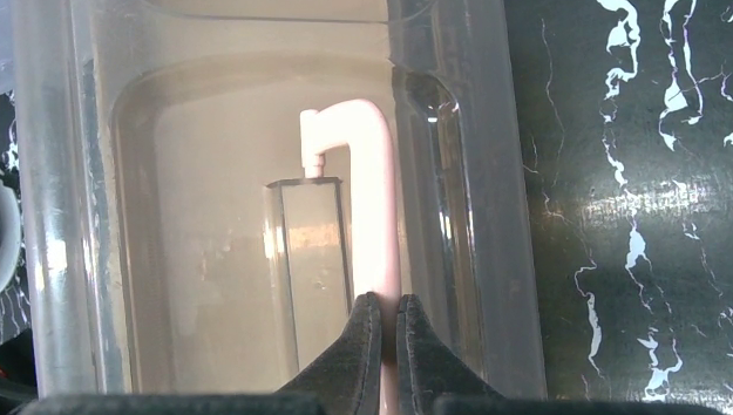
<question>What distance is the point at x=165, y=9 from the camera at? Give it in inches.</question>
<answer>~10.7 in</answer>
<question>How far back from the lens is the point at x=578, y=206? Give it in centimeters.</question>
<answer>~37.9 cm</answer>
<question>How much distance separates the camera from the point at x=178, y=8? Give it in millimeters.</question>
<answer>~275 mm</answer>
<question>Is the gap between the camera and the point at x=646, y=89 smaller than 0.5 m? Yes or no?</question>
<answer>yes</answer>
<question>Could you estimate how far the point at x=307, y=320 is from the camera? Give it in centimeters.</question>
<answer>~22.8 cm</answer>
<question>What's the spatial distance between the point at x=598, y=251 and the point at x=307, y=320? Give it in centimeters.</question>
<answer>~24.7 cm</answer>
